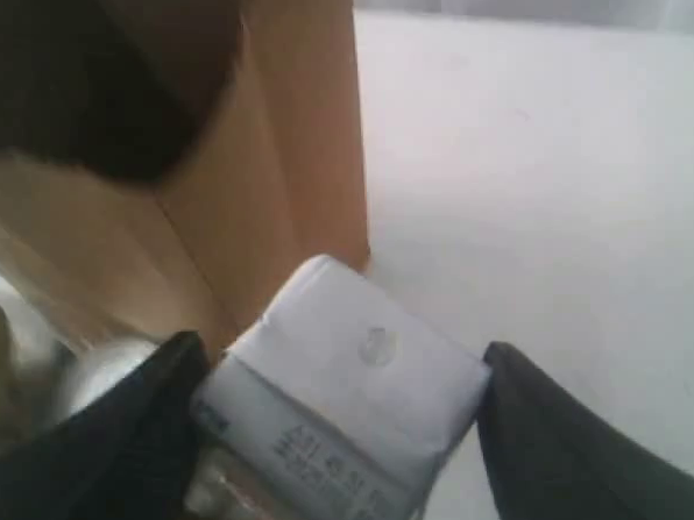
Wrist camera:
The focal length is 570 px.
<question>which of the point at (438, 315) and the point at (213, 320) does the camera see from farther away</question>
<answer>The point at (438, 315)</answer>
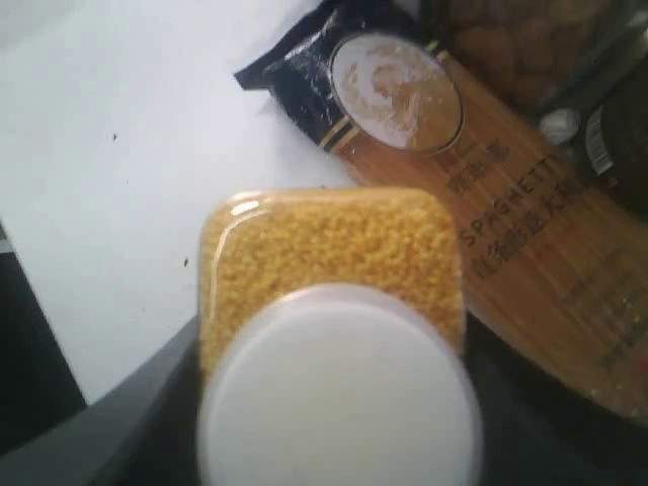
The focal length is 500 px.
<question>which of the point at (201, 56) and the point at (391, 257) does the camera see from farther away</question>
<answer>The point at (201, 56)</answer>
